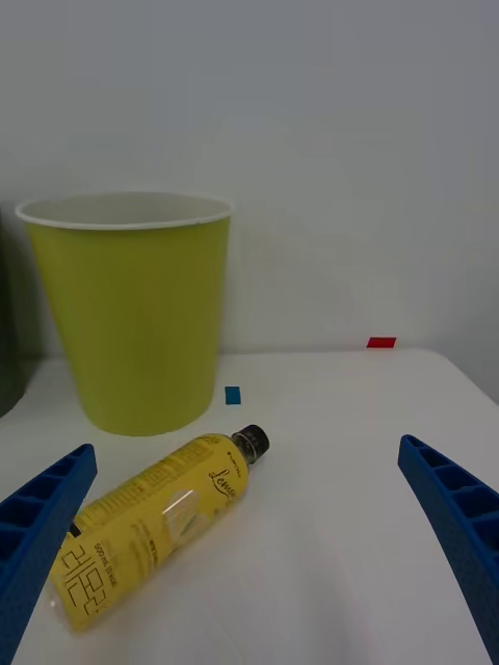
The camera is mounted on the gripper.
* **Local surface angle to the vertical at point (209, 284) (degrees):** 8 degrees
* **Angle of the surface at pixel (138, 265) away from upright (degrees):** 11 degrees
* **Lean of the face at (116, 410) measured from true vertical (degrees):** 6 degrees
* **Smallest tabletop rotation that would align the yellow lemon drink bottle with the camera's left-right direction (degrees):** 47 degrees
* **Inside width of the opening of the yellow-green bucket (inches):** 7.4 inches
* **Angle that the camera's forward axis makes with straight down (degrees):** 63 degrees
